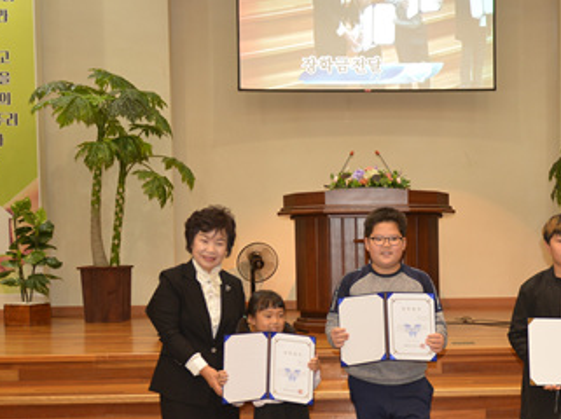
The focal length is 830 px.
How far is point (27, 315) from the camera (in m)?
6.90
